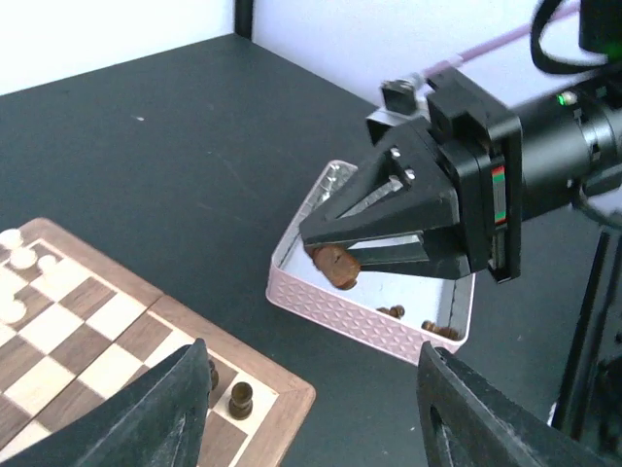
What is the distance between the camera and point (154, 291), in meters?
about 0.304 meters
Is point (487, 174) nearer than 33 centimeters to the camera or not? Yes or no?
yes
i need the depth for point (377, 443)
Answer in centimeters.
about 28.0 centimeters
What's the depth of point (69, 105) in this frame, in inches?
about 19.4 inches
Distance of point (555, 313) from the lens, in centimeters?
about 39.3 centimeters
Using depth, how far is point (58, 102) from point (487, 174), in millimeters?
about 547 millimeters
